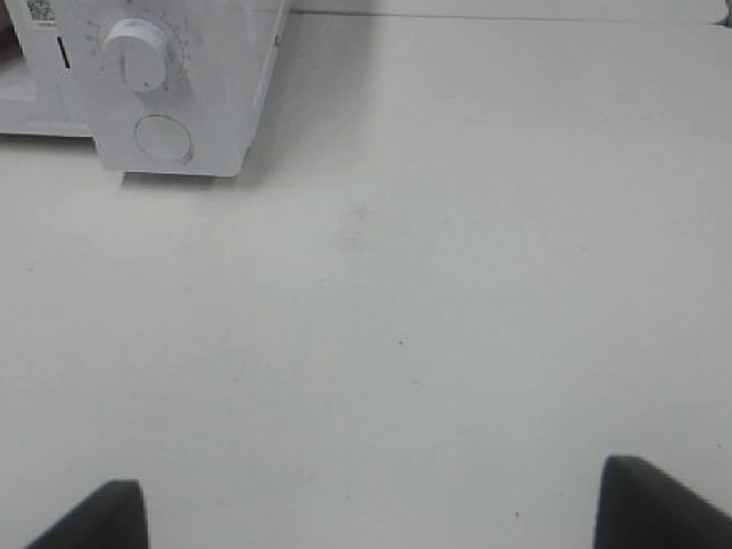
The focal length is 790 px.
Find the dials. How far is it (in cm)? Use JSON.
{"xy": [139, 53], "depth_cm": 43.5}
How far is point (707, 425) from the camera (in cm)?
40.6
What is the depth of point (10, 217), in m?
0.511
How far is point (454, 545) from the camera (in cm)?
36.6
